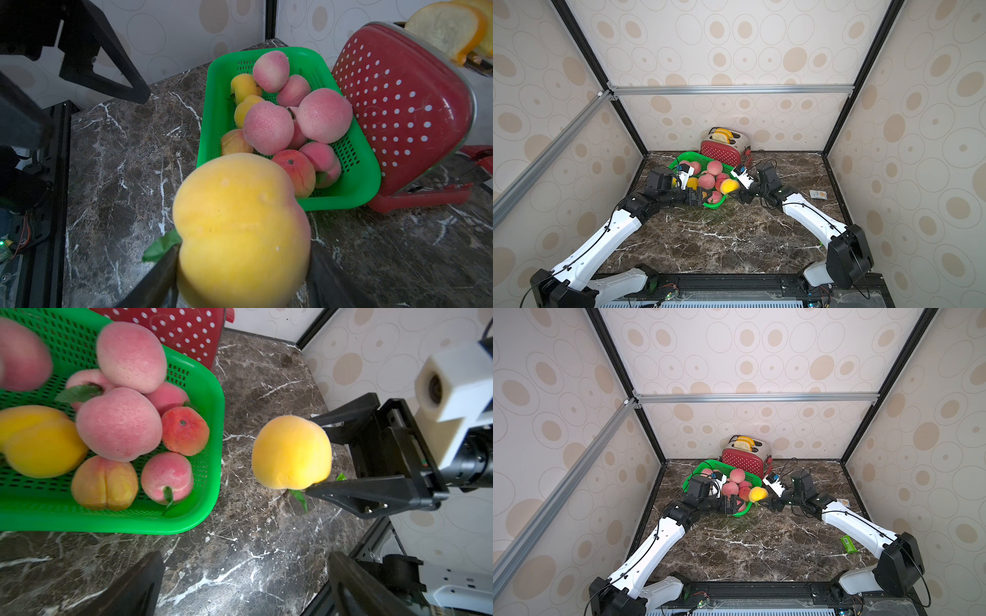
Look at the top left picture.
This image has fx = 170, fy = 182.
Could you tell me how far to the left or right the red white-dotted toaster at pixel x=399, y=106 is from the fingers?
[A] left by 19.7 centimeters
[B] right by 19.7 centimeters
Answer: B
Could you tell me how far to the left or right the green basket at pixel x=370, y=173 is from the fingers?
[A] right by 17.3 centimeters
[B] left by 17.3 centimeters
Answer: A
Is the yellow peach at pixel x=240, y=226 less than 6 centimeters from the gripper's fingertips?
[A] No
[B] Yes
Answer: B
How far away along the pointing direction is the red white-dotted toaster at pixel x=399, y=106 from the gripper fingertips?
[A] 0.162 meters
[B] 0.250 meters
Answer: A
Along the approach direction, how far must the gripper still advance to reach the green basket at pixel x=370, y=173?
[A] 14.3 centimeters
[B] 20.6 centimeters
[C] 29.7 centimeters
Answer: A
